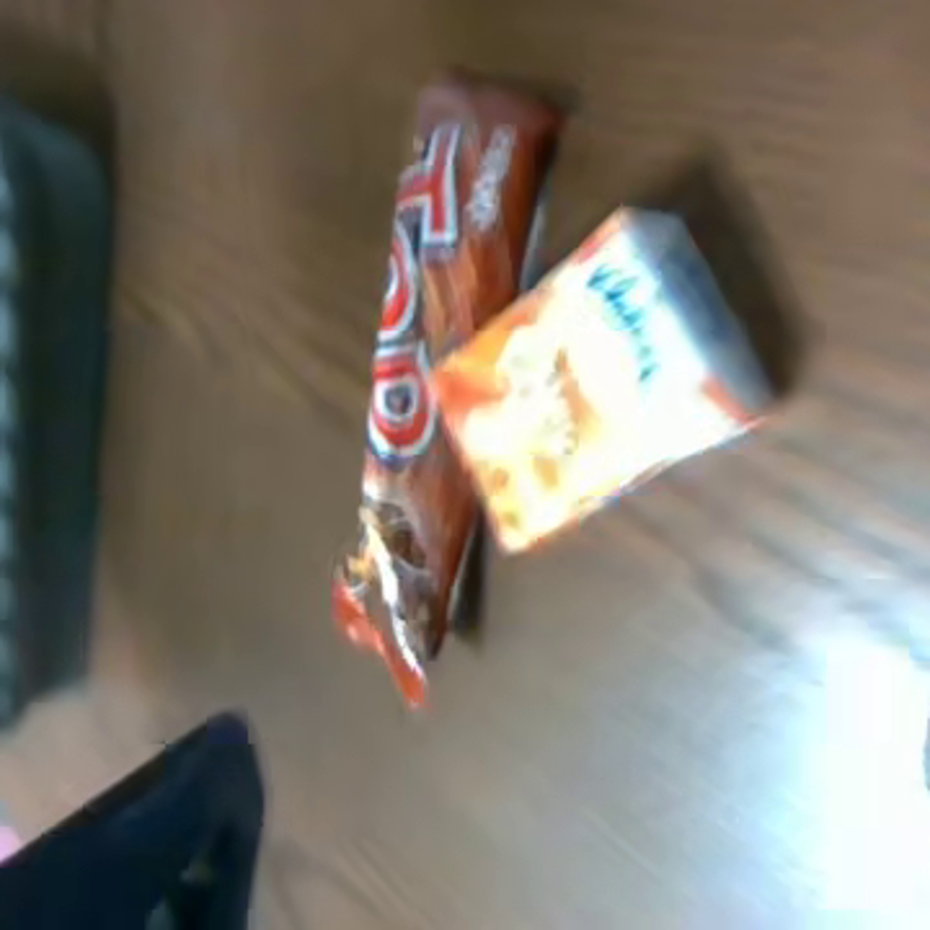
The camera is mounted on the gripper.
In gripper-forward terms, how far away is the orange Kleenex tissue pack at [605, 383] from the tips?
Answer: 4 inches
